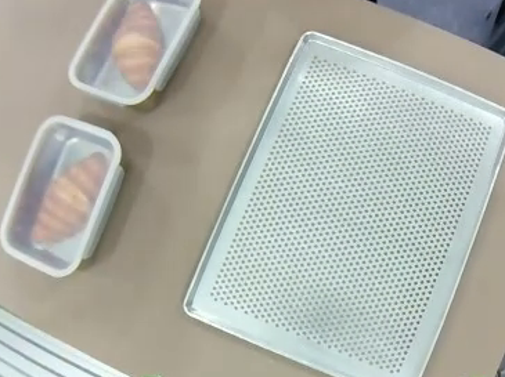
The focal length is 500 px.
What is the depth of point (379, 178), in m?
0.63
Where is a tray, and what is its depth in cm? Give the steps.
Location: (331, 267)
Edge pixels: (294, 359), (414, 69)
Apparent span = sqrt((414 - 294)^2 + (359 - 69)^2) = 314 px
True span: about 40.9 cm
Depth = focal length * true span / apparent span = 500 * 40.9 / 314 = 65.1 cm
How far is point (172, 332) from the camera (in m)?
0.61
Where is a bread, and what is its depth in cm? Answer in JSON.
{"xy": [69, 196], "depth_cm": 60.1}
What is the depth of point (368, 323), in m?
0.61
